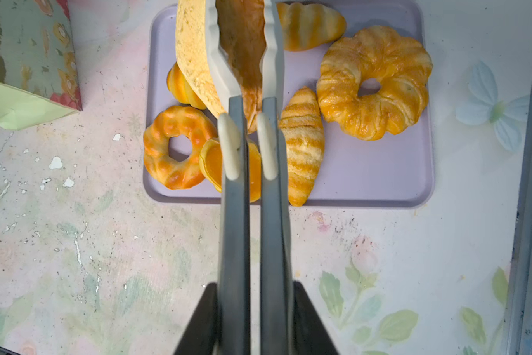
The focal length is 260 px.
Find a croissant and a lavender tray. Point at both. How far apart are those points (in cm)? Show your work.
Croissant: pixel (300, 122), depth ~ 32.1 cm
Lavender tray: pixel (380, 173), depth ~ 34.4 cm
Difference across the image ~ 12.4 cm
Depth difference = 34.4 - 32.1 = 2.3 cm
Straight-line distance = sqrt(difference across the image**2 + depth difference**2) = sqrt(12.4**2 + 2.3**2) = 12.6 cm
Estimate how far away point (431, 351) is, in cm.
31.8
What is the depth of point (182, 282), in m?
0.354
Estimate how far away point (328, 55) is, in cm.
34.3
